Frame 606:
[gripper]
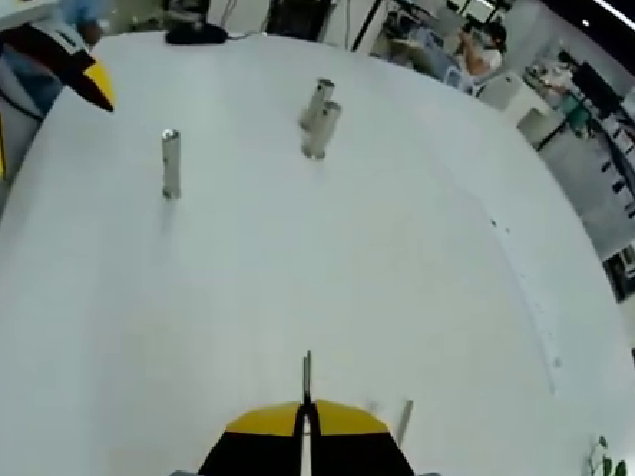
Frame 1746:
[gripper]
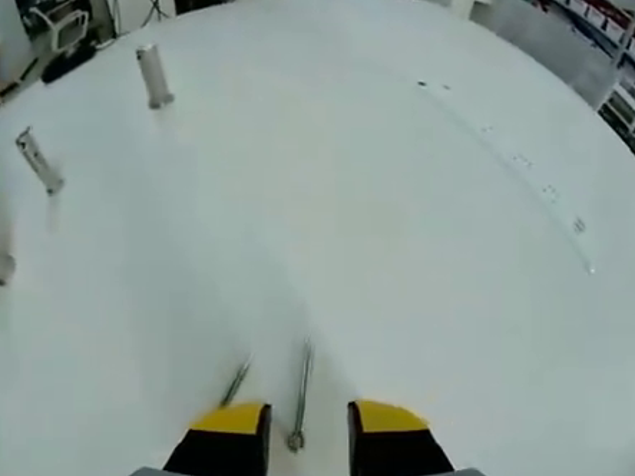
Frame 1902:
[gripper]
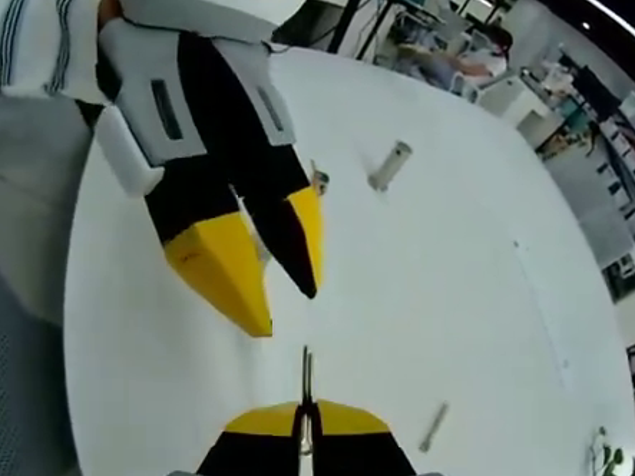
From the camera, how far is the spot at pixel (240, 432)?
7 cm

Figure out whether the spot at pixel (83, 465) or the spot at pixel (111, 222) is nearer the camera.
the spot at pixel (83, 465)

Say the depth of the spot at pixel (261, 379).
19 cm

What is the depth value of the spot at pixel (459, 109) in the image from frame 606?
63 cm

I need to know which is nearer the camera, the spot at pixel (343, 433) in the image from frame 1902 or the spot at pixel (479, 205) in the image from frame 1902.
the spot at pixel (343, 433) in the image from frame 1902

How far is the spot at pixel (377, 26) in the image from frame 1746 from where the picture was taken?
42 cm

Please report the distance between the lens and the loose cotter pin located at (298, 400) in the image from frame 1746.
12 cm

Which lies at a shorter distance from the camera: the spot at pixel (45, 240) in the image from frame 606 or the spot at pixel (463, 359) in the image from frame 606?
the spot at pixel (45, 240) in the image from frame 606

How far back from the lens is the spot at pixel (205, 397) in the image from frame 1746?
12 cm

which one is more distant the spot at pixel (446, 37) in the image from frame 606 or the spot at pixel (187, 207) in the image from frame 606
the spot at pixel (446, 37) in the image from frame 606

